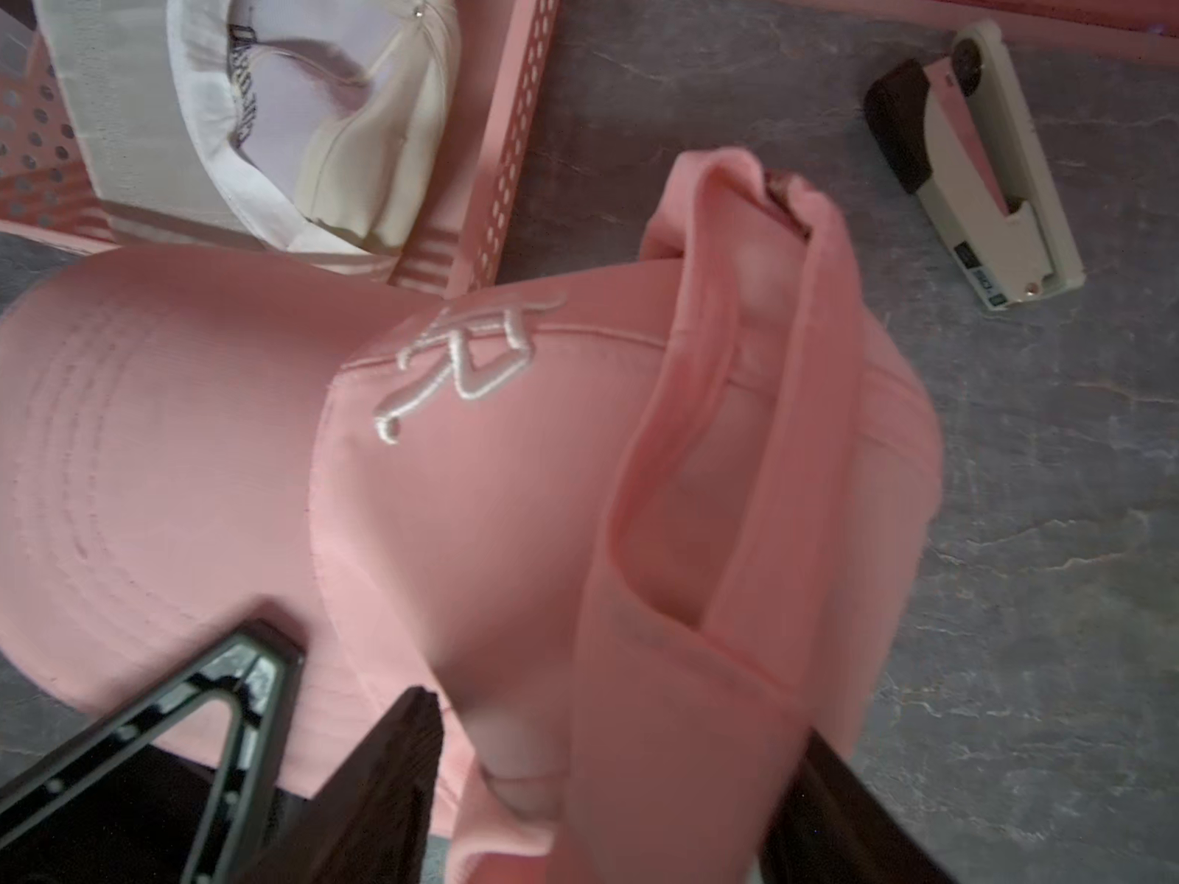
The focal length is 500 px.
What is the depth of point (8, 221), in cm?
27.5
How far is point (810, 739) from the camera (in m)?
0.07
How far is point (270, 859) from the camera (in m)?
0.05
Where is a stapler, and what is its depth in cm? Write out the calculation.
Location: (948, 115)
Edge pixels: (929, 64), (1017, 304)
Size in the image = sqrt((1017 - 929)**2 + (304 - 64)**2) = 256 px
Real size ~ 13.7 cm
Depth = focal length * real size / size in the image = 500 * 13.7 / 256 = 26.8 cm
